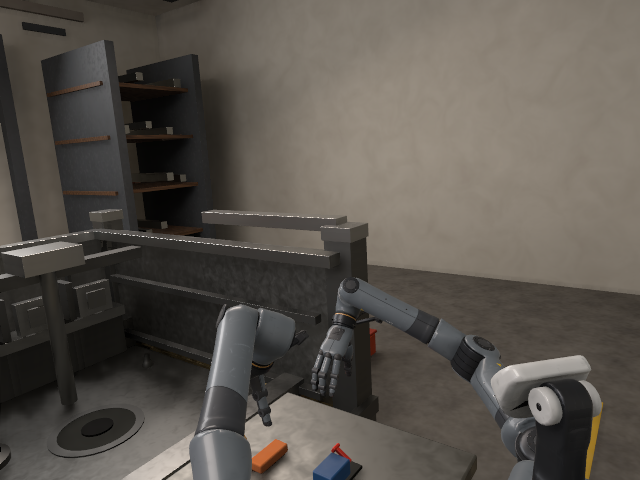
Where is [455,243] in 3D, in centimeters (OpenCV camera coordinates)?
(173.4, 4.5, 591.4)

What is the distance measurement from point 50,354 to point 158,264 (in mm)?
985

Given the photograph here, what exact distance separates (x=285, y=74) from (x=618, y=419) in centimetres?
594.5

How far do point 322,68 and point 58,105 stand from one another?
12.076ft

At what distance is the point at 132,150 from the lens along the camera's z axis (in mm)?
8162

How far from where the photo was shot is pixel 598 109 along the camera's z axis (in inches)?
187.35

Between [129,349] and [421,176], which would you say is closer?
[129,349]

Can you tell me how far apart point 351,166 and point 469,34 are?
2.223 meters

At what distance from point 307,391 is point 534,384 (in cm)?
235.8

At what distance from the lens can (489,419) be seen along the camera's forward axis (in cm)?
285.5

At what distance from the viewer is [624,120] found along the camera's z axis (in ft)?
15.257

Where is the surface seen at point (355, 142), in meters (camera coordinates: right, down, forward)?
(0.497, -1.365, 6.472)

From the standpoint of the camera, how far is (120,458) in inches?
99.68

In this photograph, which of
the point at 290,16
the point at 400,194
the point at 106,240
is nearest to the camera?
the point at 106,240

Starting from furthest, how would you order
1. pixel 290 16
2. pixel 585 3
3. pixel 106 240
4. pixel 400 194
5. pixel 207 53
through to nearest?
1. pixel 207 53
2. pixel 290 16
3. pixel 400 194
4. pixel 585 3
5. pixel 106 240

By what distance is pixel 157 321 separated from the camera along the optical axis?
3.885m

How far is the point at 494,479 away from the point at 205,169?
5.669 m

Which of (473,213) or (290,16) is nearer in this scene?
(473,213)

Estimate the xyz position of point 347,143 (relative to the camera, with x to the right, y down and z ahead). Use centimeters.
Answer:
(39.0, -136.7, 654.9)

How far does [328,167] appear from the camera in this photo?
22.350 ft

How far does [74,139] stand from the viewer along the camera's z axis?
6.205m

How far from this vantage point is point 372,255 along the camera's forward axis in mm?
6664

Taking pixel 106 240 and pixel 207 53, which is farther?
pixel 207 53
